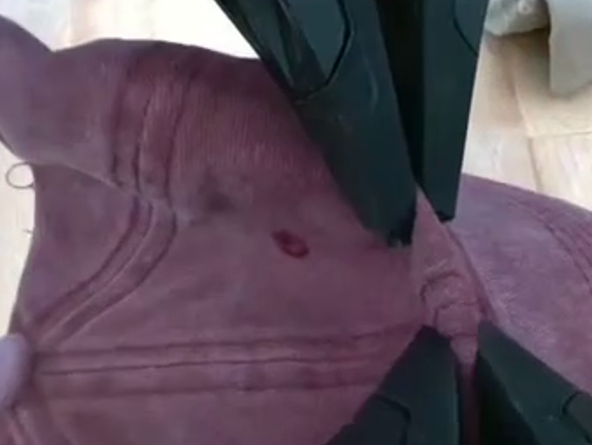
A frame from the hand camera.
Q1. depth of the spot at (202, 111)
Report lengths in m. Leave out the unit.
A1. 0.133

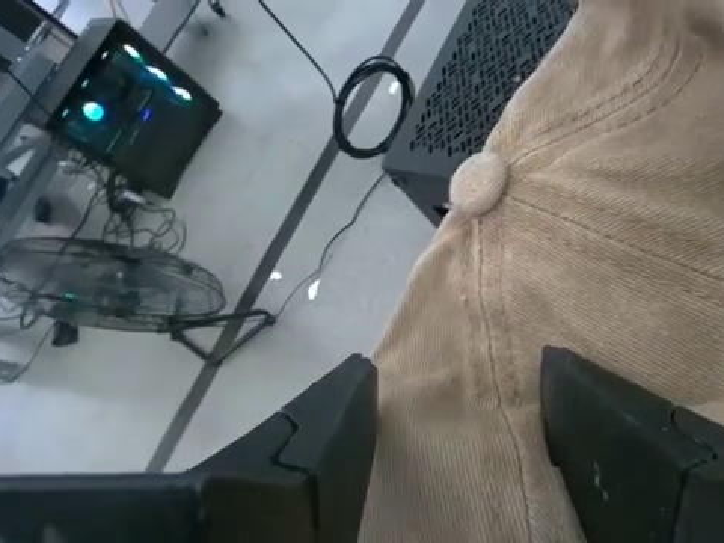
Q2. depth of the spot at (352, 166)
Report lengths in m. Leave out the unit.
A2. 1.527

